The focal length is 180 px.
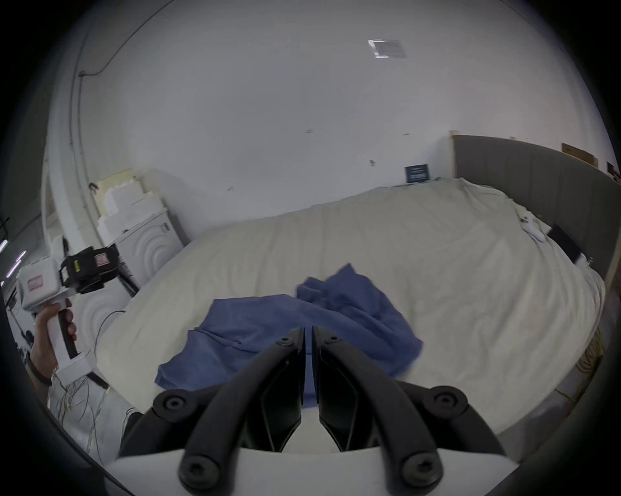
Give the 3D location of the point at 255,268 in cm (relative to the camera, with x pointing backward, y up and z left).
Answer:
(-63.5, -7.0, 19.7)

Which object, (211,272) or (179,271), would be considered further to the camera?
(179,271)

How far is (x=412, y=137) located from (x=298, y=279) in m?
1.147

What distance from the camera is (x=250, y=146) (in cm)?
104.4

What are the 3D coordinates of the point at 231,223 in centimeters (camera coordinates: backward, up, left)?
(-133.4, 19.2, 61.4)

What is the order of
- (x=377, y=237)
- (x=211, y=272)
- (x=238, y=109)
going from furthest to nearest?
(x=238, y=109) > (x=211, y=272) > (x=377, y=237)

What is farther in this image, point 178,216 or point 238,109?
point 178,216

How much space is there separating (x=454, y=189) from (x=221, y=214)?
5.109ft

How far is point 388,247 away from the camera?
529 mm

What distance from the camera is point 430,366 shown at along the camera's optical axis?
8.77 inches

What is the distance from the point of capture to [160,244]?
1.083 metres

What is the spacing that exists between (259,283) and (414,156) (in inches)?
47.04

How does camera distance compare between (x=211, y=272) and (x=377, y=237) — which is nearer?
(x=377, y=237)

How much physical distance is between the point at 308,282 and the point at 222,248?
0.630 metres

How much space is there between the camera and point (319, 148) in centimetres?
103.7

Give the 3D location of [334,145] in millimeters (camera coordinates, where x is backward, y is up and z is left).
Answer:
(-1023, 639, -146)

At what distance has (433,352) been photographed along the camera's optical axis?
24.0 cm

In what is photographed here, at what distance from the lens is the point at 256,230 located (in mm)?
1002

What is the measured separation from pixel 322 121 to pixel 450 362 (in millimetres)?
1229

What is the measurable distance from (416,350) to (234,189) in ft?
4.372

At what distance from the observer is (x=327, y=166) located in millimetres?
1090

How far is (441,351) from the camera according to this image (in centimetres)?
23.5

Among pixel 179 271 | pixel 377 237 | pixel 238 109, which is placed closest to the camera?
pixel 377 237
